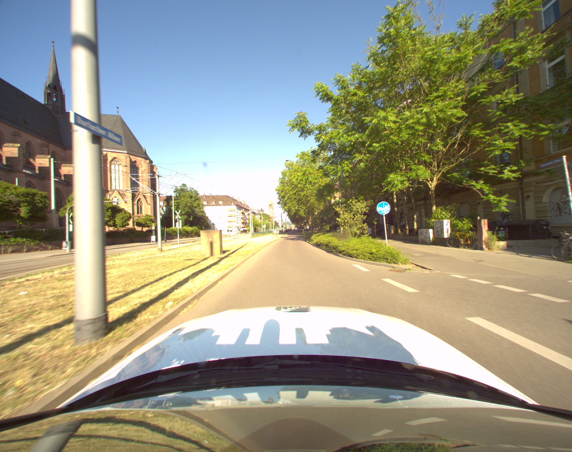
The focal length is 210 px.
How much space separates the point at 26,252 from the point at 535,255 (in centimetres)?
4245

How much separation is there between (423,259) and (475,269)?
2252 millimetres

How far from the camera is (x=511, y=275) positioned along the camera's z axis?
20.6 feet

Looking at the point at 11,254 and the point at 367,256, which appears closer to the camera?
the point at 367,256

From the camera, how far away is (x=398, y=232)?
792 inches

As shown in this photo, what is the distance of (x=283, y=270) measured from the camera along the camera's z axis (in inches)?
310

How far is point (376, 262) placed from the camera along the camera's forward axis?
29.1 ft

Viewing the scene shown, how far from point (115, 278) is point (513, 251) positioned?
1719 cm

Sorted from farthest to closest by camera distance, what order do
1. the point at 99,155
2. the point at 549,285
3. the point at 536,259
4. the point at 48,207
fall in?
1. the point at 48,207
2. the point at 536,259
3. the point at 549,285
4. the point at 99,155

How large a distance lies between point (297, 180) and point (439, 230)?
39.5 feet

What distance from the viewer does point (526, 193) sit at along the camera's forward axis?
13.9m

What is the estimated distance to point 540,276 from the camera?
6.09 meters

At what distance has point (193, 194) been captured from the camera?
68.8 metres

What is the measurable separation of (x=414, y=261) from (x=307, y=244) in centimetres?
1466

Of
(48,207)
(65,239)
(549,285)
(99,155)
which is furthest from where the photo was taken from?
(65,239)

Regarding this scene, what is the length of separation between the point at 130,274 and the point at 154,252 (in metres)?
13.5

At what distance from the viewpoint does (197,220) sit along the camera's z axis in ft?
257

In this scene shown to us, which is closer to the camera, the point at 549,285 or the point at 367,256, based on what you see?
the point at 549,285

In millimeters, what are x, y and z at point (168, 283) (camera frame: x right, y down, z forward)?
(-3455, 1647, 6065)

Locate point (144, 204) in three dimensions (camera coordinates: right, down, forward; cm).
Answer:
(-3532, -499, 5209)

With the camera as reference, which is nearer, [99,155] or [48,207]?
[99,155]

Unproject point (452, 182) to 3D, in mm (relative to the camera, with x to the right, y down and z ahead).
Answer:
(10930, -2811, 14364)

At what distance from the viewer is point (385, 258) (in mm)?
8686
